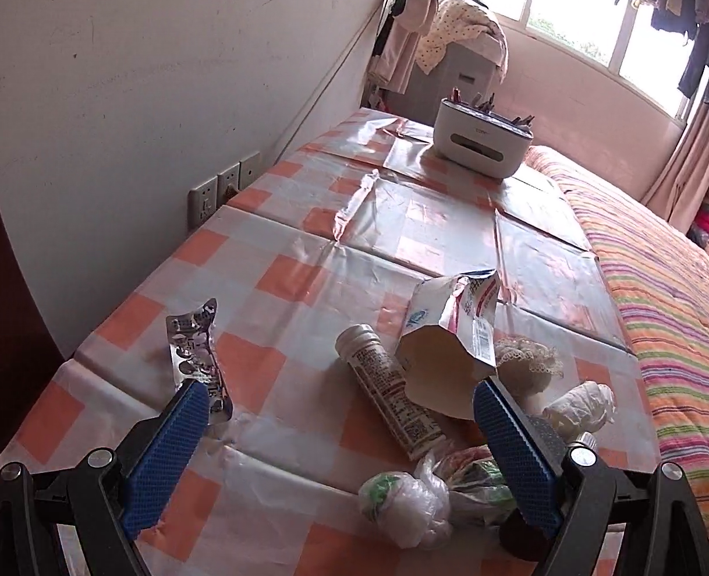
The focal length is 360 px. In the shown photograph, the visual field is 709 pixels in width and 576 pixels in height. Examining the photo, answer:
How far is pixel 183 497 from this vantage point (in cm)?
16.7

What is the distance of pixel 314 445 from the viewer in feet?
0.712

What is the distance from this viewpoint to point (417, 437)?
211mm

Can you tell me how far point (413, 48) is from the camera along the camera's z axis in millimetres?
1389

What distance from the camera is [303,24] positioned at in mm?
711

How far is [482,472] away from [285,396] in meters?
0.140

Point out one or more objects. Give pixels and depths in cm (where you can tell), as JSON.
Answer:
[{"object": "lace ball", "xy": [527, 361]}, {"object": "white tube bottle", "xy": [388, 392], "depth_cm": 23.1}, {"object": "silver blister pack", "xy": [196, 343], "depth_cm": 23.7}, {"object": "torn paper carton", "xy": [448, 343], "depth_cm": 22.7}, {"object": "checked tablecloth", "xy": [279, 279], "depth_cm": 32.8}, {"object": "white utensil holder", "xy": [484, 145], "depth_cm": 64.1}]

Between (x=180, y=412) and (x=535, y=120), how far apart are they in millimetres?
2795

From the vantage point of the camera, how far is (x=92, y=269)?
0.427 meters

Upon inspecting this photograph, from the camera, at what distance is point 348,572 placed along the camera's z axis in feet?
0.516

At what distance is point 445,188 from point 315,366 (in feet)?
1.429

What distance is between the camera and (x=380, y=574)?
0.522 feet

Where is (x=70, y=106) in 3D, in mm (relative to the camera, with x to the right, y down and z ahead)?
(-330, -216, 281)

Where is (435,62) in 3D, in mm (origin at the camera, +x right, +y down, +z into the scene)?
(456, -1231, 1653)

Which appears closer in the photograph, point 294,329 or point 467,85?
point 294,329

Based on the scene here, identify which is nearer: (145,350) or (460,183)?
(145,350)

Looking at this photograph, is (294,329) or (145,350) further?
(294,329)

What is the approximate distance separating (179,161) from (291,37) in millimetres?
434
